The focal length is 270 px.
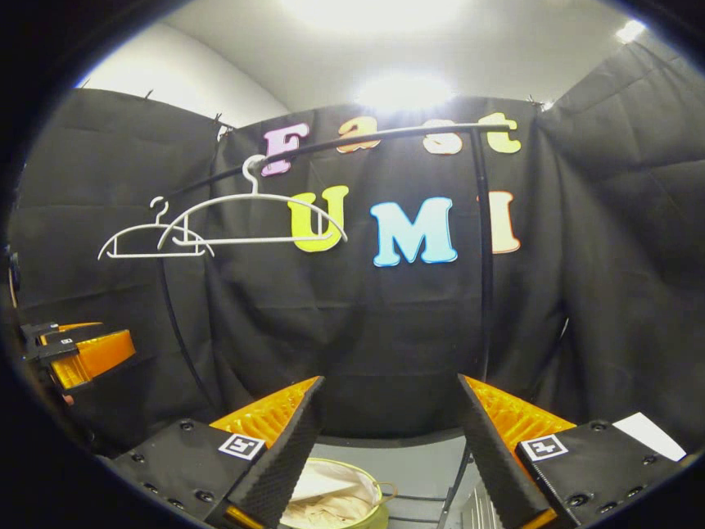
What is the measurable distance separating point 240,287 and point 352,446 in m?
1.114

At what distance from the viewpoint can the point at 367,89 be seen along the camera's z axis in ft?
7.049

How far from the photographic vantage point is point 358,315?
44.03 inches

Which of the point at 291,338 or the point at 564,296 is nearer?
the point at 564,296

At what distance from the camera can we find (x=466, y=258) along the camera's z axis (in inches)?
40.24

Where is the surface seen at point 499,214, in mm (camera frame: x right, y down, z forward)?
(614, -251, 972)

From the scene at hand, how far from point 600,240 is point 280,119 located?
5.532 ft

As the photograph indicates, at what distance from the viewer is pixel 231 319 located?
1.179 m

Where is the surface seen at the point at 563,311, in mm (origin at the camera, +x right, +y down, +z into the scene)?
(917, 235, 861)

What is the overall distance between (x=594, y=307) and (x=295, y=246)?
4.110 feet

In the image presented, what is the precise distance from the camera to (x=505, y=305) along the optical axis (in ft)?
3.250

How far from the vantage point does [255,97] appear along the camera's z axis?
192.3cm

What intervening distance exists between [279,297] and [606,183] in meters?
1.413

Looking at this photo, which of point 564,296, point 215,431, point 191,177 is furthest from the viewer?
point 191,177

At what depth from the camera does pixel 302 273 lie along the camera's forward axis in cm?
114.9

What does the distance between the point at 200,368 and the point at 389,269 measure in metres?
1.089

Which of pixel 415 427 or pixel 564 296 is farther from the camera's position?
pixel 415 427

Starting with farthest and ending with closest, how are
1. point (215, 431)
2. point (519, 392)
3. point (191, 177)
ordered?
point (191, 177) > point (519, 392) > point (215, 431)

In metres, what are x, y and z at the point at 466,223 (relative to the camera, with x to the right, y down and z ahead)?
(0.475, -0.198, 1.020)

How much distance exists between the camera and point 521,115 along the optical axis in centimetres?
93.3

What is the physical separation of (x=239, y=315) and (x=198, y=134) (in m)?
1.205

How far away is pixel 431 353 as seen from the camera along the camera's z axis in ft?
3.485
